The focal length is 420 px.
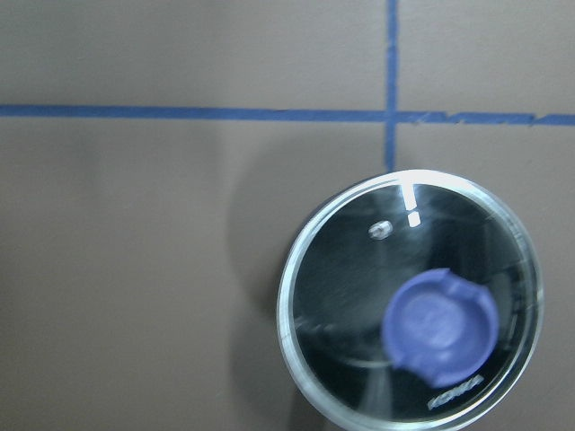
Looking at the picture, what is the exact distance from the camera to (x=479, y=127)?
36.4cm

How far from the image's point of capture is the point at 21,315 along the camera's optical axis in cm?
35.4

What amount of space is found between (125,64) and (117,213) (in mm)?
125

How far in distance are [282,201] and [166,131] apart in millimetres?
114

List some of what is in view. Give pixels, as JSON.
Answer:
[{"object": "lid", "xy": [341, 305]}]

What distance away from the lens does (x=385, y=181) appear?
1.022 ft

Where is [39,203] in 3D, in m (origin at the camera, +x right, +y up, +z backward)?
(-0.209, 0.012, -0.350)

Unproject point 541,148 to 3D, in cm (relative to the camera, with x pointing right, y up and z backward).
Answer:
(22.3, 6.1, -36.7)

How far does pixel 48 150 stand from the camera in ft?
1.143

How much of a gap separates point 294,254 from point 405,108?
6.50 inches

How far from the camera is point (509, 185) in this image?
0.368m

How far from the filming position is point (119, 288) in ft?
1.170

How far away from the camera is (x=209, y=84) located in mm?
352

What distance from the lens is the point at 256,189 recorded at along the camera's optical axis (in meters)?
0.358

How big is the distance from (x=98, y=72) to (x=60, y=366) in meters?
0.252
